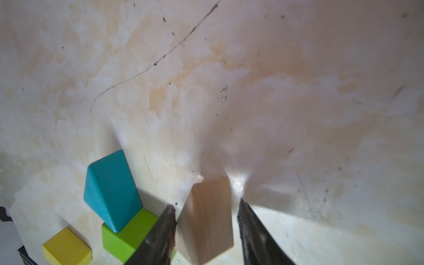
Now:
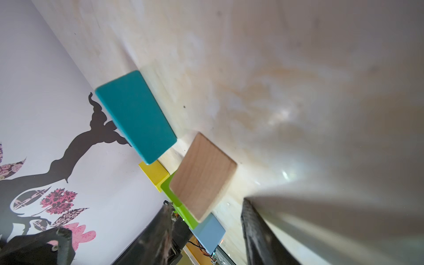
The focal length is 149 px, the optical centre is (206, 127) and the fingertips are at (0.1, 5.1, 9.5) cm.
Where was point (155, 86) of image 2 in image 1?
[137, 164]
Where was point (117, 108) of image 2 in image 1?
[103, 182]
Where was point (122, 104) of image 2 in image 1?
[107, 179]
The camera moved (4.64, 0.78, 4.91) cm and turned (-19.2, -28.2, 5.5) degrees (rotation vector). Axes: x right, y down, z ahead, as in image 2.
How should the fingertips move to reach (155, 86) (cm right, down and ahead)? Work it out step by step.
In image 1: (137, 164)
Lens distortion: small
With the camera's turn undone = (137, 164) rotated by (19.2, 28.2, -5.5) degrees = (217, 114)
Disparity in x = 217 - 155 = 62 px
Pixels from centre = 217 - 206 = 11 px
Depth = (focal length * move right - pixels from centre * move ahead) / disparity = (149 * 4.64 - 11 * 4.91) / 62 = (691.36 - 54.01) / 62 = 637.35 / 62 = 10.3 cm
Right of the camera ~ -3.5 cm
Down from the camera ~ -2.6 cm
Offset = (right, down, depth) - fingertips = (-3.5, -2.6, 10.3) - (0.1, 5.1, 9.5) = (-3.6, -7.7, 0.8) cm
Is that point where the fingertips would close? no
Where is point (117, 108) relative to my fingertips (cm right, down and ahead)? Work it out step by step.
In image 1: (103, 182)
Lens distortion: small
With the camera's turn undone = (103, 182) rotated by (19.2, 28.2, -5.5) degrees = (195, 129)
Disparity in x = 195 - 117 = 78 px
Pixels from centre = 195 - 206 = -11 px
Depth = (focal length * move right - pixels from centre * move ahead) / disparity = (149 * 4.64 - (-11) * 4.91) / 78 = (691.36 - (-54.01)) / 78 = 745.37 / 78 = 9.6 cm
Right of the camera = (x - centre x) * depth / focal length = (117 - 206) * 9.6 / 149 = -5.7 cm
Down from the camera = (y - centre y) * depth / focal length = (108 - 127) * 9.6 / 149 = -1.2 cm
Offset = (right, down, depth) - fingertips = (-5.7, -1.2, 9.6) - (0.1, 5.1, 9.5) = (-5.8, -6.3, 0.1) cm
Is that point where the fingertips would close? no
